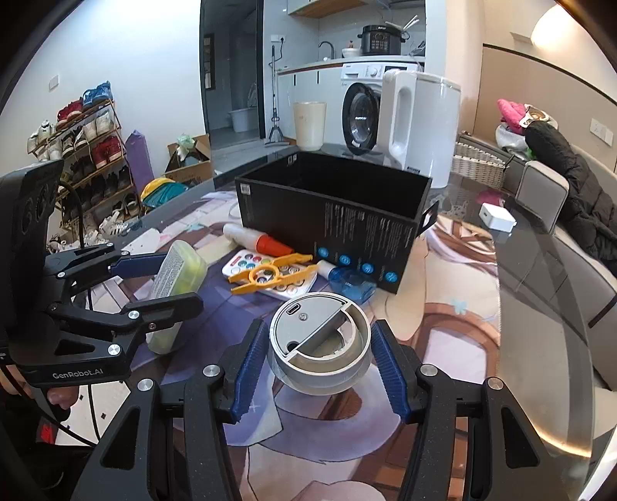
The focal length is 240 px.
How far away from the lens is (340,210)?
177mm

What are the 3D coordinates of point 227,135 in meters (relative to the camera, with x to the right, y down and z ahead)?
(-1.331, -1.898, 2.848)

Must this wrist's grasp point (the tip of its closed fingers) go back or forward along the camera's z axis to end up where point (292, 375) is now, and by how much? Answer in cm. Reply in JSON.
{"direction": "back", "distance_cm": 2.9}

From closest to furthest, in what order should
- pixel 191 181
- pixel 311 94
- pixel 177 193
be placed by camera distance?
pixel 177 193
pixel 191 181
pixel 311 94

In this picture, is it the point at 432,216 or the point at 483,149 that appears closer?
the point at 432,216

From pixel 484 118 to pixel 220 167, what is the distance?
208.1cm

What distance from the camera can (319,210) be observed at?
0.187 metres

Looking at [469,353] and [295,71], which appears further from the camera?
[295,71]

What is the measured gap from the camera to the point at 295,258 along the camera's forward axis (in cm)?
21.5

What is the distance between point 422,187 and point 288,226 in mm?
154

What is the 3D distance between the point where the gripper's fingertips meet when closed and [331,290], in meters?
0.077

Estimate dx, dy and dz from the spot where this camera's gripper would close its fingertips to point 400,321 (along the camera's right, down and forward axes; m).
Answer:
(0.063, 0.007, 0.050)

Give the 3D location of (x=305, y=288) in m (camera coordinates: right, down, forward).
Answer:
(-0.012, 0.018, 0.196)

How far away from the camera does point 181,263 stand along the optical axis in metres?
0.137

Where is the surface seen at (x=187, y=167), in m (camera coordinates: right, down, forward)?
(-0.817, -0.616, 1.206)

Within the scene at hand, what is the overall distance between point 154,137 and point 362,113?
58.02 inches

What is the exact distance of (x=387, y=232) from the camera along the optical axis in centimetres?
16.8

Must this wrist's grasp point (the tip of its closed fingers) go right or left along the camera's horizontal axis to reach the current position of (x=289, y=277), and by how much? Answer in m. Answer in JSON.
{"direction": "left", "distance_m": 0.026}

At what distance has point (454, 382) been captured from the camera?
7.1cm

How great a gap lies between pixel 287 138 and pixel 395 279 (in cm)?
252.7

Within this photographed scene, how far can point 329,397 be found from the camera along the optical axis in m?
0.135

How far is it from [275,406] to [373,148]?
135.1cm

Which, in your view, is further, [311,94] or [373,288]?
[311,94]

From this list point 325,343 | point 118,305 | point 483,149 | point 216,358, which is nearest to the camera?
point 325,343

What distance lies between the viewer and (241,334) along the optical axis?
0.552 ft

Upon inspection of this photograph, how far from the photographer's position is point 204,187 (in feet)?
1.285

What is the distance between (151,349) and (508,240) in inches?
17.82
